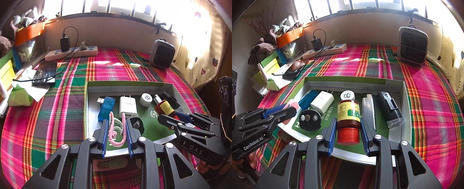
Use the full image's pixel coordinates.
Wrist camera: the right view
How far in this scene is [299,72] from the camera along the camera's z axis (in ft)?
1.020

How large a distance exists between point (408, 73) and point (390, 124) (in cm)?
18.5

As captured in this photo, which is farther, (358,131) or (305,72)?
(305,72)

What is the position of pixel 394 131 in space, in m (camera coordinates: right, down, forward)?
(0.078, 0.055, 0.125)

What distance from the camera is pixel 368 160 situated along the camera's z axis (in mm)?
105

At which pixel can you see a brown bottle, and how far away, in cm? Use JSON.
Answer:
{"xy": [348, 115], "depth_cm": 10.6}

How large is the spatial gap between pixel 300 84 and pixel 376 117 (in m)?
0.194

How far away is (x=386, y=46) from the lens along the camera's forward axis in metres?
0.374

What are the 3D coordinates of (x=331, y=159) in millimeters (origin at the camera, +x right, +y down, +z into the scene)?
(-25, 97, 114)

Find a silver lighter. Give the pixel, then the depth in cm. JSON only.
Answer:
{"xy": [368, 108], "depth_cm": 15.0}

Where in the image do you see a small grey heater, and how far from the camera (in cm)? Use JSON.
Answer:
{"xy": [413, 45], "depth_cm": 19.3}

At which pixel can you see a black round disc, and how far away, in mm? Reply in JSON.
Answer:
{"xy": [309, 120], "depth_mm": 146}

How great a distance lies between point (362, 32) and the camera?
15.55 inches

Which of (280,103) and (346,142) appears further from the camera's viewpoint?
(280,103)

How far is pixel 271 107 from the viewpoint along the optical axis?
0.734 feet

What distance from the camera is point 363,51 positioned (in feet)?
1.154

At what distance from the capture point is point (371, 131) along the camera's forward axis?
86 mm

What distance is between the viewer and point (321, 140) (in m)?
0.074

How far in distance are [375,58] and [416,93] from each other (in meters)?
0.195

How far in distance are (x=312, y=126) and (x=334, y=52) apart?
0.357m

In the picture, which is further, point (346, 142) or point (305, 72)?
point (305, 72)
